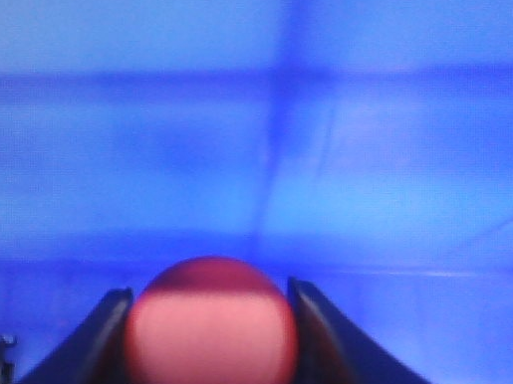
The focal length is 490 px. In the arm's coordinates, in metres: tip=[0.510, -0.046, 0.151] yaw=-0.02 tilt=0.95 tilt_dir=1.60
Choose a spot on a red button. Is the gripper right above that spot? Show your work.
Red button: pixel (211, 343)
Spot straight below the gripper: (210, 322)
Offset right in the picture ≈ 0.001 m
Offset up in the picture ≈ -0.011 m
Picture right, in the arm's axes = (cos(yaw), sin(yaw)) = (cos(-0.02), sin(-0.02)) = (1.000, -0.020)
Picture up, in the arm's axes = (-sin(yaw), cos(yaw)) = (0.020, 1.000)
Move = offset right · picture right + offset up · picture up = 0.001 · (1.000, -0.020) + (-0.011) · (0.020, 1.000) = (0.001, -0.011) m
Goal = tip + move = (0.510, -0.046) + (0.001, -0.011) = (0.511, -0.057) m
Length of the move = √(0.001² + (-0.011)²) = 0.011 m
Lined up (within 0.02 m)? 0.011 < 0.02, so yes
